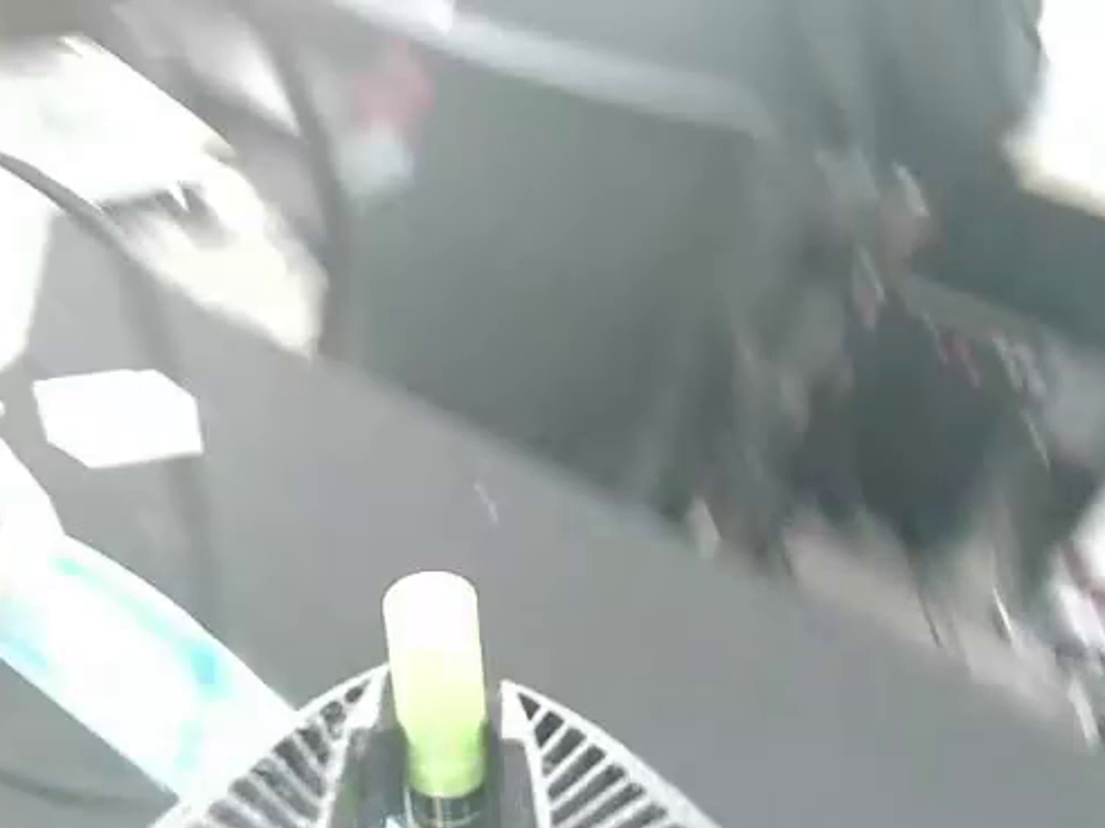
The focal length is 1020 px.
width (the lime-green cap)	1.1 centimetres.
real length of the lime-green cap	2.8 centimetres.
